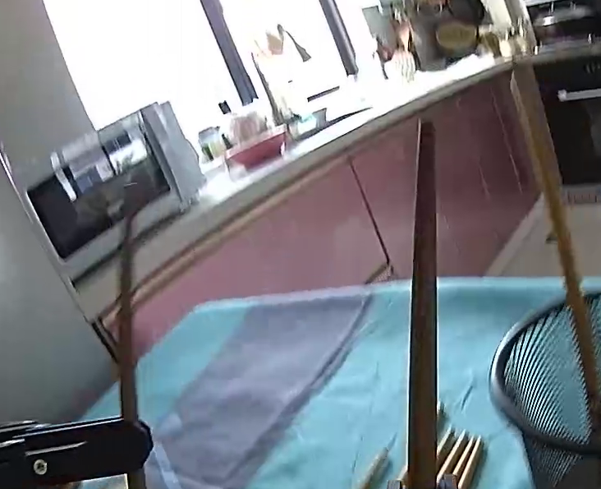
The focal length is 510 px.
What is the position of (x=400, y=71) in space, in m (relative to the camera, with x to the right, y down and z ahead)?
(0.419, -0.821, 2.245)

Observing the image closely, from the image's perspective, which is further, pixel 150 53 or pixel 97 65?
pixel 150 53

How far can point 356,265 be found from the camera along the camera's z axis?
47.13 inches

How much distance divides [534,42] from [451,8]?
509mm

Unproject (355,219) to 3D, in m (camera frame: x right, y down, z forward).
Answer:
(0.129, -0.061, 1.213)

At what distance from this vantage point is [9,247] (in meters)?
0.586

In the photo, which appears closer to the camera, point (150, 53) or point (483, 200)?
point (150, 53)

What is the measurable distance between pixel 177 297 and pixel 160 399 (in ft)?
1.268

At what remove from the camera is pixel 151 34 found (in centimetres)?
160.1

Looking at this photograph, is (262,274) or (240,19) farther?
(240,19)

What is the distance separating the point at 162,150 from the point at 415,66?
168.0 centimetres

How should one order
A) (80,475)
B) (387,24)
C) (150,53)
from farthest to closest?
1. (387,24)
2. (150,53)
3. (80,475)

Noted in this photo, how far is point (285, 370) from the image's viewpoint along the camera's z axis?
415 millimetres

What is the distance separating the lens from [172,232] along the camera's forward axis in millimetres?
876

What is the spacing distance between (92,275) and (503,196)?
1.567 metres

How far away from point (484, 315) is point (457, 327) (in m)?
0.022

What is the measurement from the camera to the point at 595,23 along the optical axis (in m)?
1.888

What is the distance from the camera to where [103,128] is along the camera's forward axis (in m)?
0.949

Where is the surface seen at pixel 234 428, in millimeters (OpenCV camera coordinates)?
(-54, 138, 370)

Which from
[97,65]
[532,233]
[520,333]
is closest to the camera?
[520,333]

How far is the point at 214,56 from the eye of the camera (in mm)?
1784

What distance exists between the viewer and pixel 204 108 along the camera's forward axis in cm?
173.8

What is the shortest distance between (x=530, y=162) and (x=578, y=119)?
1.032ft
